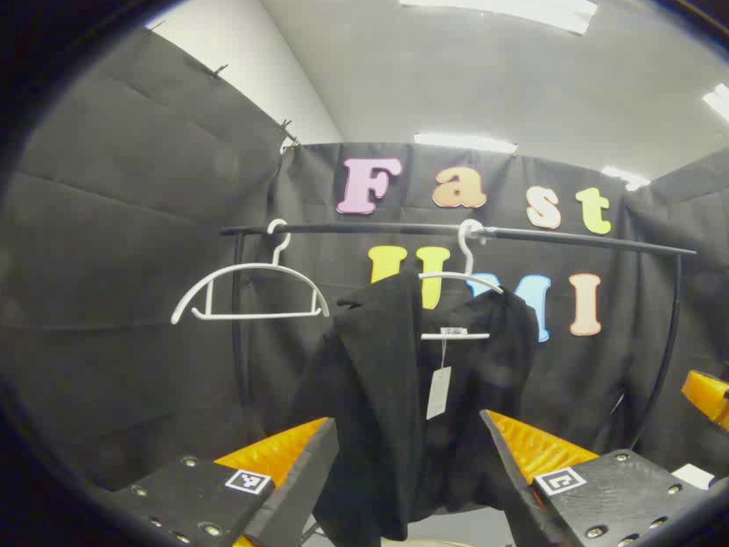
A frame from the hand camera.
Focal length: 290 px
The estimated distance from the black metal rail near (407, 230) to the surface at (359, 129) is 3051 mm.
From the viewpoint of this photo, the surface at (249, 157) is 1166 mm away.
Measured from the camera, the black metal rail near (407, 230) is 429 mm away.
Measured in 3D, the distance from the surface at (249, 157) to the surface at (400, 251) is 890 mm.
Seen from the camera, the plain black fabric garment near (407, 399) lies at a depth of 264 mm.
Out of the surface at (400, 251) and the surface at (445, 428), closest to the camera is the surface at (445, 428).
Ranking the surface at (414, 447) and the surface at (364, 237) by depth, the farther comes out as the surface at (364, 237).
